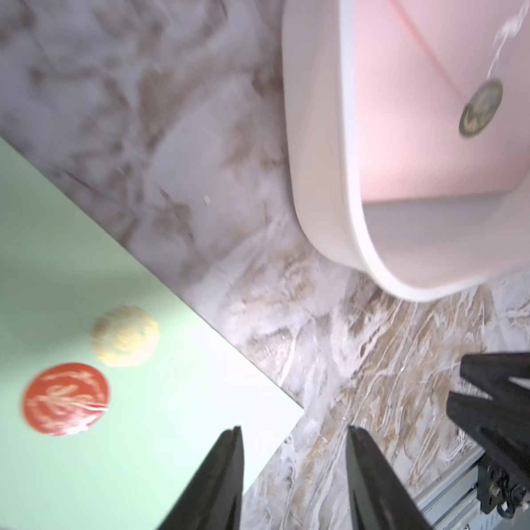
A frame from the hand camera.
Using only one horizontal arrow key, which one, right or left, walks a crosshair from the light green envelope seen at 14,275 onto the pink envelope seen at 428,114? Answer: right
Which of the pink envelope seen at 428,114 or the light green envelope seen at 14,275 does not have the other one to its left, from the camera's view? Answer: the light green envelope
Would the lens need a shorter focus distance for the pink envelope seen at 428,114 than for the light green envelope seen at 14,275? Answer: no
